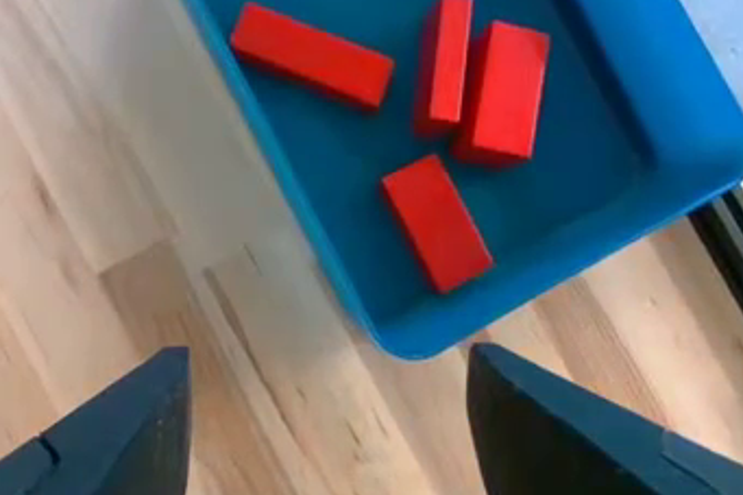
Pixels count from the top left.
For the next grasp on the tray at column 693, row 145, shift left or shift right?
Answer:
right
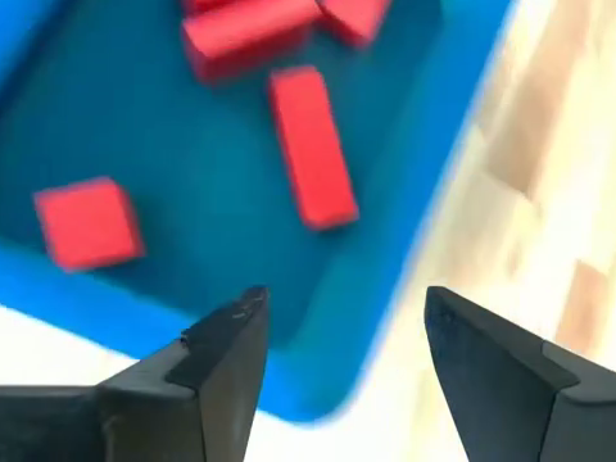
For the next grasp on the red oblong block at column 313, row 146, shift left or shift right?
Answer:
left
